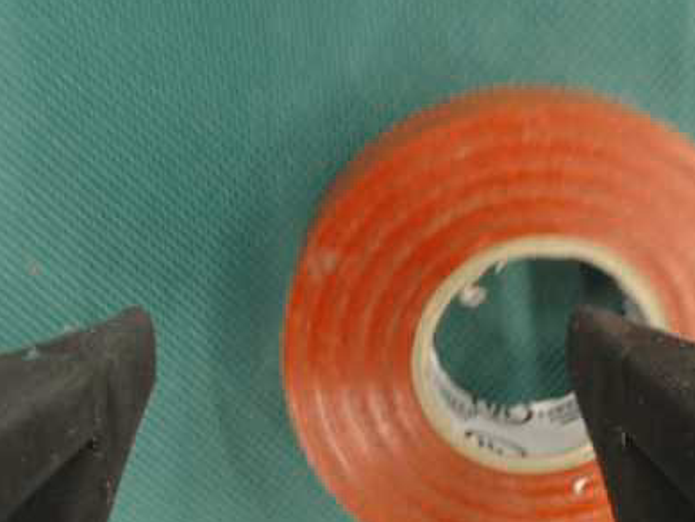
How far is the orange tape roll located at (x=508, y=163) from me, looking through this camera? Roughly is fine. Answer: Relative to the camera, the orange tape roll located at (x=508, y=163) sits at a depth of 6 inches.
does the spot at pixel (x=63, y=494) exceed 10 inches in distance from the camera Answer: no
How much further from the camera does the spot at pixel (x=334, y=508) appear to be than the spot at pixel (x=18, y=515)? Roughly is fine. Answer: Relative to the camera, the spot at pixel (x=334, y=508) is deeper than the spot at pixel (x=18, y=515) by 2 inches.
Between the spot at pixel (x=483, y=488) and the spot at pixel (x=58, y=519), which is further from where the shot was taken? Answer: Measured from the camera, the farther of the spot at pixel (x=58, y=519) and the spot at pixel (x=483, y=488) is the spot at pixel (x=483, y=488).
